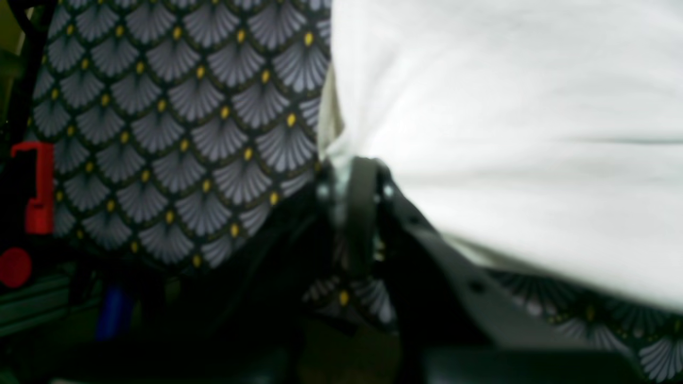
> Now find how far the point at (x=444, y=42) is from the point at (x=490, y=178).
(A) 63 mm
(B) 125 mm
(A)
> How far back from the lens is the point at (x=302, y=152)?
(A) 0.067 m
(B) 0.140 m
(B)
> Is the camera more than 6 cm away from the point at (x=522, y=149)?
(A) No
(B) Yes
(B)
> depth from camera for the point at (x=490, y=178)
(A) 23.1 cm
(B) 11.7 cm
(B)
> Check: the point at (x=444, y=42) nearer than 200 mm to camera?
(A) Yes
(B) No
(A)
